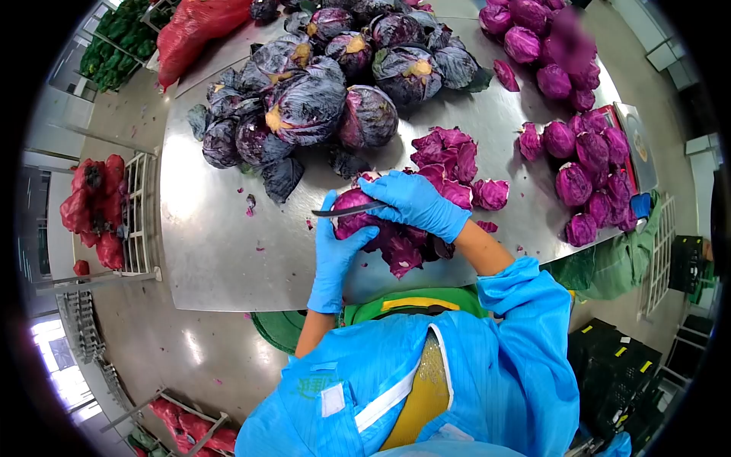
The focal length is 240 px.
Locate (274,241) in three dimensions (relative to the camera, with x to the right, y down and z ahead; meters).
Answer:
(-0.223, 0.039, 0.499)

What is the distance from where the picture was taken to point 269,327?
0.701m

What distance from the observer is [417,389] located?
7.09 inches

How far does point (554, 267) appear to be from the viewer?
828 mm

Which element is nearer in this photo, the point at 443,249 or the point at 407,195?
the point at 407,195

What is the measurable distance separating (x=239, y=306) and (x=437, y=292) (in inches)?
18.97

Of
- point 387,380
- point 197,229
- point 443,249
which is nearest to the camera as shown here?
point 387,380

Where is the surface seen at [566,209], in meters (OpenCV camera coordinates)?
(0.508, -0.039, 0.457)

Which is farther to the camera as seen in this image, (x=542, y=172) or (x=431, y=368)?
(x=542, y=172)

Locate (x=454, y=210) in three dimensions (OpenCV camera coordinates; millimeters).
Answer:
(126, -21, 344)

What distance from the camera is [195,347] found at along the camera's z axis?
4.257 feet

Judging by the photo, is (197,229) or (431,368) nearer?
(431,368)

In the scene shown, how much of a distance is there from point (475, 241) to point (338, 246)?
21.0cm

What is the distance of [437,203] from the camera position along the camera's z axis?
0.339 m

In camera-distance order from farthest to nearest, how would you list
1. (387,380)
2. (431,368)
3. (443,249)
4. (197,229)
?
(197,229), (443,249), (431,368), (387,380)

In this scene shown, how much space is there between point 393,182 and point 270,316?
0.712 m

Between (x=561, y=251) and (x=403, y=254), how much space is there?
0.426m

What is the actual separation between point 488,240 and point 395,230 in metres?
0.183

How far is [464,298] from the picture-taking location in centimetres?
43.9

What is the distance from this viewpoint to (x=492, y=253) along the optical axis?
0.318 meters

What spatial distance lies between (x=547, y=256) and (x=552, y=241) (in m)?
0.042

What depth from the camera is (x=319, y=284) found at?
13.95 inches

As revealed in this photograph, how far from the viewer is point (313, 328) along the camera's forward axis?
0.344 metres
